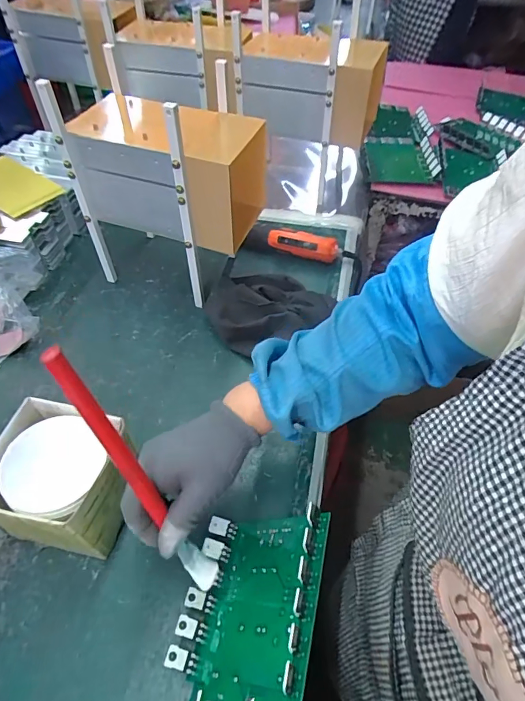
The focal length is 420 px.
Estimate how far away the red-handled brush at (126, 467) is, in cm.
32.5
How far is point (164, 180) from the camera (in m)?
0.511
